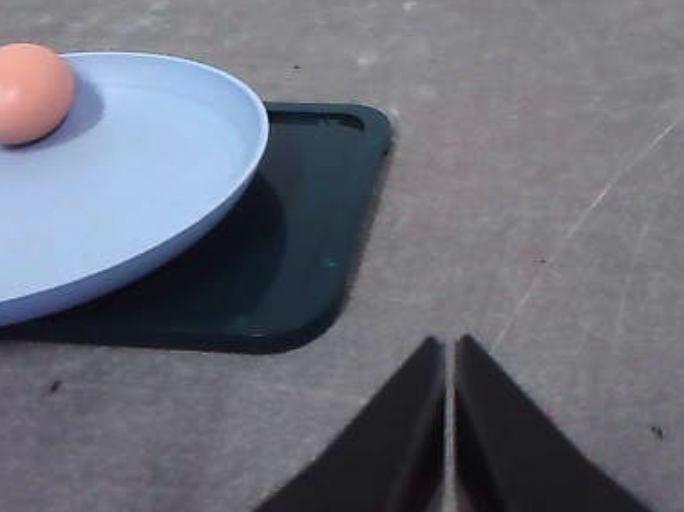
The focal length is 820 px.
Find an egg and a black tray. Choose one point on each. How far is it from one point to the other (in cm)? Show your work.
Egg: at (19, 89), depth ~ 36.6 cm
Black tray: at (259, 288), depth ~ 30.5 cm
Gap in the image plane ~ 14.5 cm
Depth gap = 36.6 - 30.5 = 6.1 cm
Straight-line distance = sqrt(gap in the image plane**2 + depth gap**2) = sqrt(14.5**2 + 6.1**2) = 15.7 cm
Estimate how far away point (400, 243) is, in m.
0.335
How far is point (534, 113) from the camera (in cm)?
42.4
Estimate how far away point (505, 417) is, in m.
0.095
